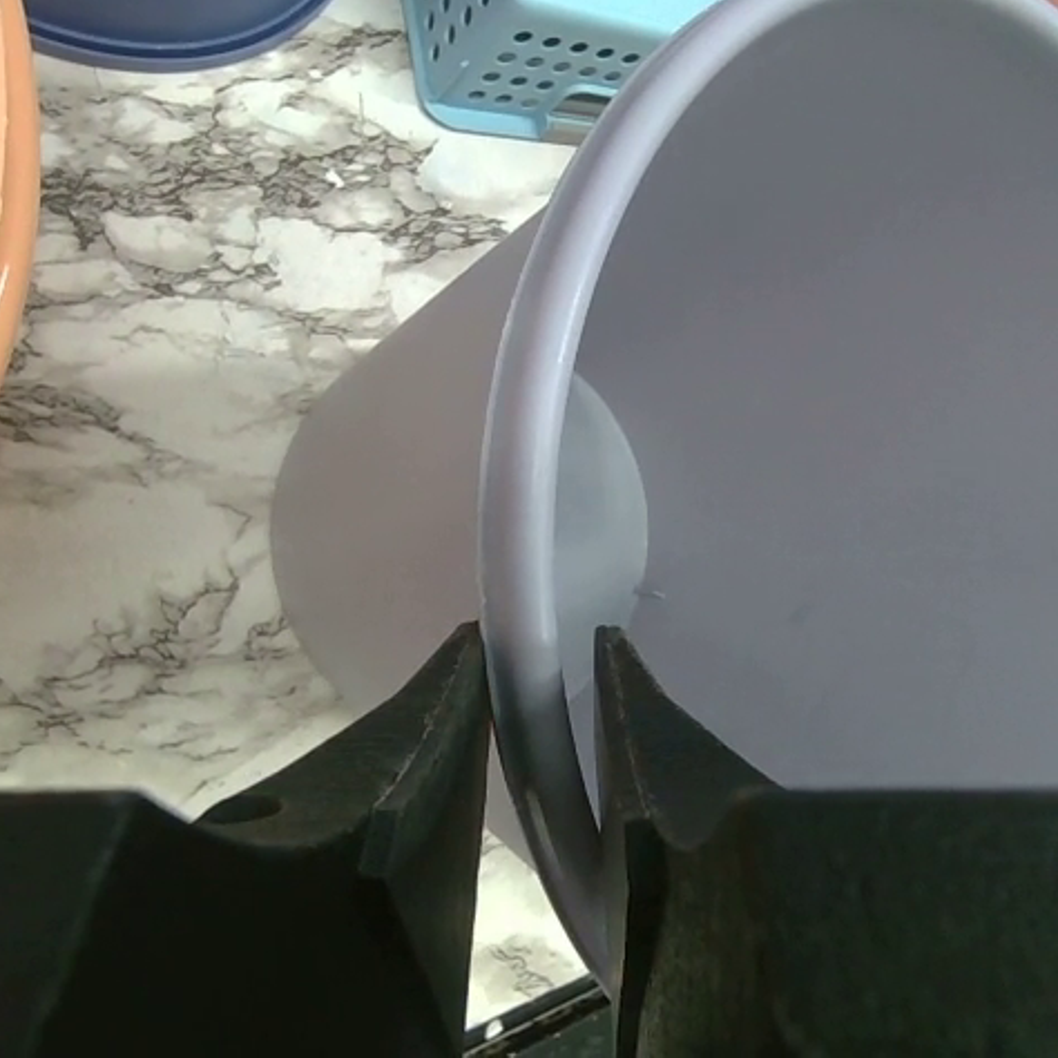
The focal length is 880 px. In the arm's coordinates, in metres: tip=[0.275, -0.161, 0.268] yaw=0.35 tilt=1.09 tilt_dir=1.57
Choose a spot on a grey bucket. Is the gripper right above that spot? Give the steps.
Grey bucket: at (871, 356)
Where the gripper would land: (229, 633)
Gap right in the picture ≈ 0.140 m
Gap up in the picture ≈ 0.085 m
Picture right, in the arm's axes = (cos(yaw), sin(yaw)) = (cos(0.35), sin(0.35)) = (0.939, 0.343)
Picture up, in the arm's axes = (-sin(yaw), cos(yaw)) = (-0.343, 0.939)
Move = gap right · picture right + gap up · picture up = 0.140 · (0.939, 0.343) + 0.085 · (-0.343, 0.939) = (0.102, 0.128) m
Goal = tip + move = (0.275, -0.161) + (0.102, 0.128) = (0.377, -0.033) m
Distance to move = √(0.102² + 0.128²) = 0.164 m
Lined up (within 0.02 m)? 0.164 ≥ 0.02, so no
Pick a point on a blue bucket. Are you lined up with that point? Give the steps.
Blue bucket: at (141, 30)
Where the gripper would land: (229, 633)
Gap right in the picture ≈ -0.047 m
Gap up in the picture ≈ 0.241 m
Picture right, in the arm's axes = (cos(yaw), sin(yaw)) = (cos(0.35), sin(0.35)) = (0.939, 0.343)
Picture up, in the arm's axes = (-sin(yaw), cos(yaw)) = (-0.343, 0.939)
Move = gap right · picture right + gap up · picture up = -0.047 · (0.939, 0.343) + 0.241 · (-0.343, 0.939) = (-0.127, 0.210) m
Goal = tip + move = (0.275, -0.161) + (-0.127, 0.210) = (0.148, 0.049) m
Distance to move = √((-0.127)² + 0.210²) = 0.245 m
Lined up (within 0.02 m)? 0.245 ≥ 0.02, so no
